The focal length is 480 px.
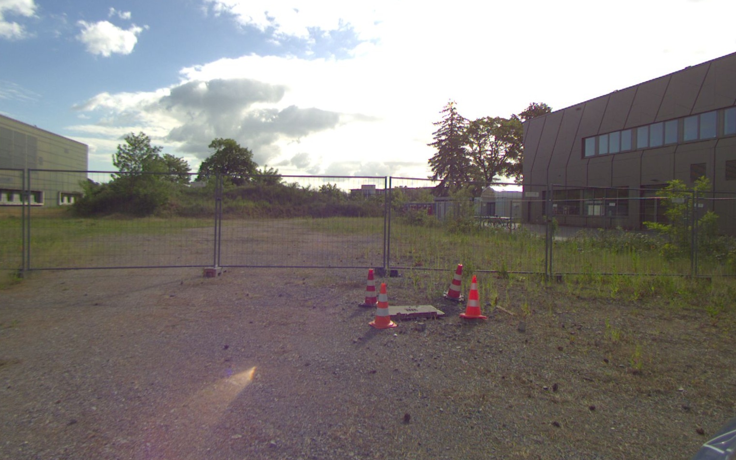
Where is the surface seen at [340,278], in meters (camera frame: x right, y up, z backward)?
(-0.54, -0.86, -8.90)

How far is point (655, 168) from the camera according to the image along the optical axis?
3323 cm

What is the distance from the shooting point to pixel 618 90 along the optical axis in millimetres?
36460

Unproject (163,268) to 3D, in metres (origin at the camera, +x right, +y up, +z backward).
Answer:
(-4.34, -0.77, -9.87)

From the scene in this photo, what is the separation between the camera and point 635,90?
114 ft

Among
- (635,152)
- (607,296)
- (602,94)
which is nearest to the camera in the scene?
(607,296)

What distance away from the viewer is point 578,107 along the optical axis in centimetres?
4062

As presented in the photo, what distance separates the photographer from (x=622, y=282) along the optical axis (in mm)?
10164

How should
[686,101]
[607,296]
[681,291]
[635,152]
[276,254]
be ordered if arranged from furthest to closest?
1. [635,152]
2. [686,101]
3. [276,254]
4. [681,291]
5. [607,296]

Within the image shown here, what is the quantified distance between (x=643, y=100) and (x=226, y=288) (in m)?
35.1

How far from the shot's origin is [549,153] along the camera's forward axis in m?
44.7

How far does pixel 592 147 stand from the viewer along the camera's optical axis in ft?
135

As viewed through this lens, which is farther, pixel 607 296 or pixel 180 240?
pixel 180 240

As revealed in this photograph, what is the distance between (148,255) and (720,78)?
105 feet

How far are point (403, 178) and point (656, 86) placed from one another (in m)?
30.6

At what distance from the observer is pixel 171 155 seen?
70.5 metres

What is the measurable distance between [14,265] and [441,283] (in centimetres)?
869

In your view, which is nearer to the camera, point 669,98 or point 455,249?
point 455,249

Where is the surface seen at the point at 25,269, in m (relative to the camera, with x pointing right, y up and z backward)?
(-6.42, -0.72, -8.56)

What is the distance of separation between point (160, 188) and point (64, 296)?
152 ft

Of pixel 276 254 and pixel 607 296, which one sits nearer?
pixel 607 296

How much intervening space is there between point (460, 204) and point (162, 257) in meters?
25.2

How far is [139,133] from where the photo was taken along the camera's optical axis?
42948 mm
